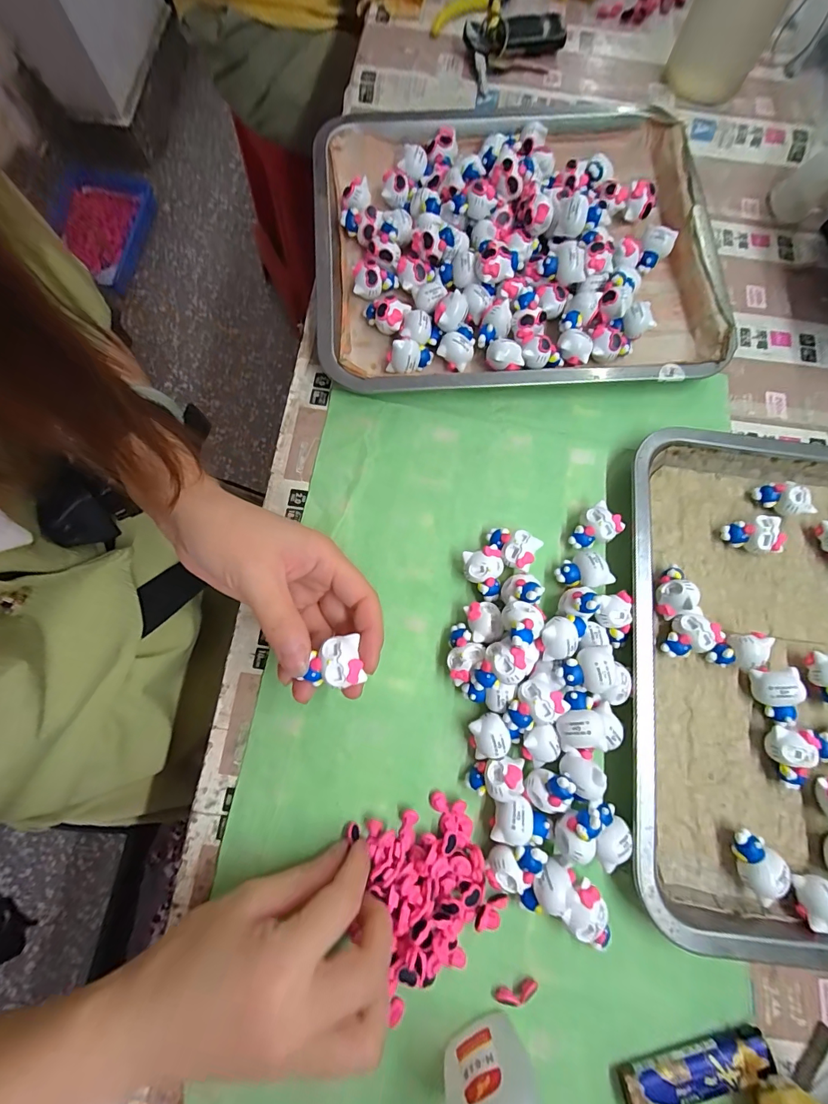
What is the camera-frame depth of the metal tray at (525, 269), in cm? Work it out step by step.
Edges: (316, 253), (718, 253)
Real size parallel to the image plane ≈ 31.6 cm
Size in the image = 718 − 316 = 402 px
Focal length ≈ 410 px
Depth = focal length × real size ÷ size in the image = 410 × 31.6 ÷ 402 = 32.2 cm
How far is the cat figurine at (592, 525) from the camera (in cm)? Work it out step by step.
Edges: (572, 547), (617, 513)
Real size parallel to the image plane ≈ 3.8 cm
Size in the image = √((617 − 572)² + (547 − 513)²) = 56 px
Depth = focal length × real size ÷ size in the image = 410 × 3.8 ÷ 56 = 27.8 cm
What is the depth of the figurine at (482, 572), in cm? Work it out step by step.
Edges: (486, 544), (486, 599)
Real size parallel to the image plane ≈ 3.6 cm
Size in the image = 599 − 544 = 55 px
Depth = focal length × real size ÷ size in the image = 410 × 3.6 ÷ 55 = 26.8 cm
